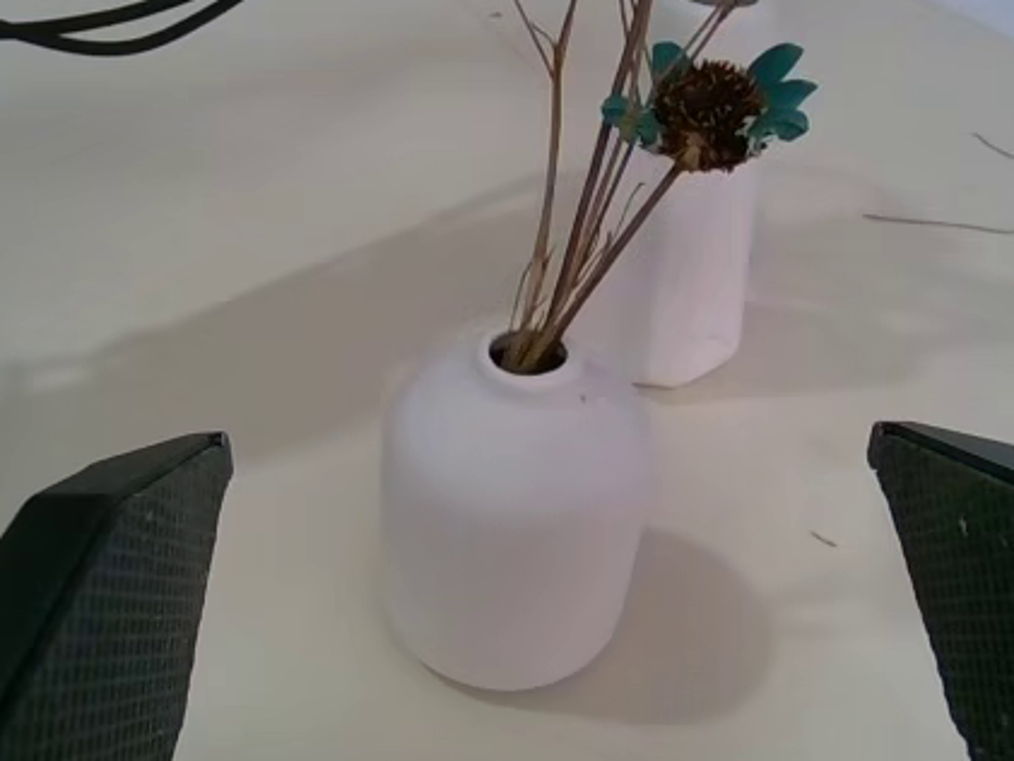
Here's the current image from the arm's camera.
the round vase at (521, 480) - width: 6.8 centimeters
